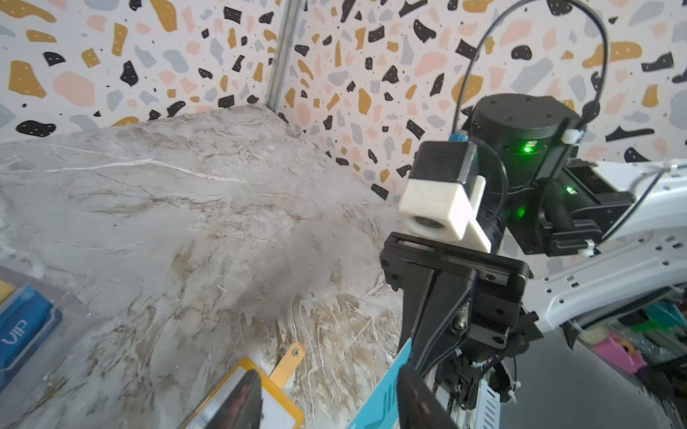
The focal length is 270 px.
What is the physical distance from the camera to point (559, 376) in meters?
0.57

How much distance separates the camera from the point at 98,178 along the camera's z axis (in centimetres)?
42.2

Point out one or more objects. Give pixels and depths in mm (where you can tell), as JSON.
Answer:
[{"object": "teal card", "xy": [378, 403], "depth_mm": 143}, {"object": "clear plastic box", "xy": [0, 336]}]

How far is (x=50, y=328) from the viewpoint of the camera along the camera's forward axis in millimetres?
265

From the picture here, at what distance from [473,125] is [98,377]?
42.7 centimetres

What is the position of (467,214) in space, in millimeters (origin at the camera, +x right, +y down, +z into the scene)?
(68, 0, 155)

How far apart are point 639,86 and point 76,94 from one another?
1.01m

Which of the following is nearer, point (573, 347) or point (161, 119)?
point (161, 119)

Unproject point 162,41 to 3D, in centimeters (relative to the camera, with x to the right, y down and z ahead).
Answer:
(-36.0, -32.0, 53.7)

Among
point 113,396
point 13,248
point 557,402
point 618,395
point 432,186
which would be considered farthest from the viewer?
point 618,395

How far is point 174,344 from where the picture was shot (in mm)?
314

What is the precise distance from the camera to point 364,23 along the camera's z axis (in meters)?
0.70

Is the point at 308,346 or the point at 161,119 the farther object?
the point at 161,119

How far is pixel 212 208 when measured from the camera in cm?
48.0

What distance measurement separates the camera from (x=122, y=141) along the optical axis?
0.49 meters

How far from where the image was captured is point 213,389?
300 mm

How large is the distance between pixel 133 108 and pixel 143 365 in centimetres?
49.8

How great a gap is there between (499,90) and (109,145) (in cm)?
79.7
